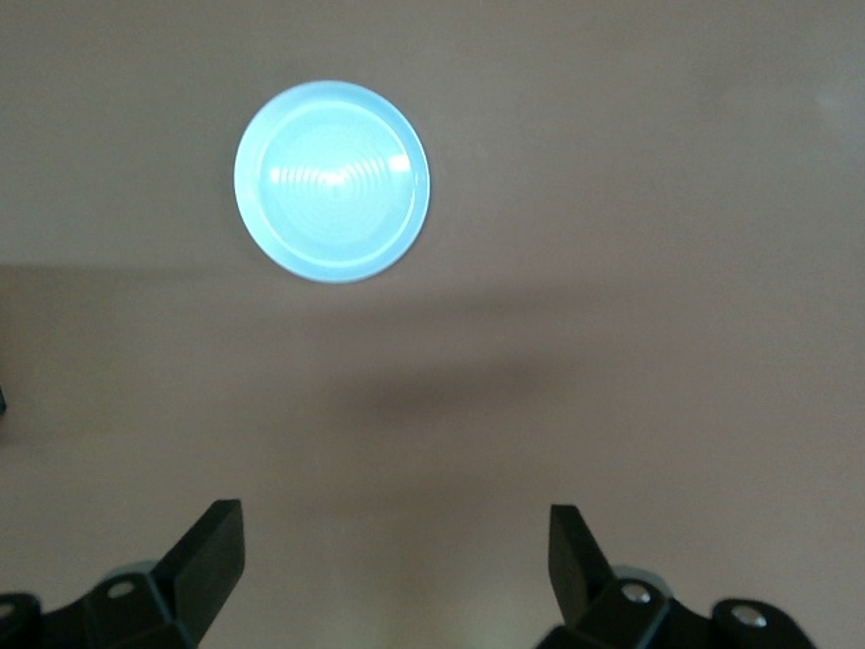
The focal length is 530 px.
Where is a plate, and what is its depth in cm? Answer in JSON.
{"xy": [331, 169], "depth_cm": 50.9}
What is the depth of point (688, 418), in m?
0.58
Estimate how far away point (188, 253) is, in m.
0.52
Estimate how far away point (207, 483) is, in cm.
56.8
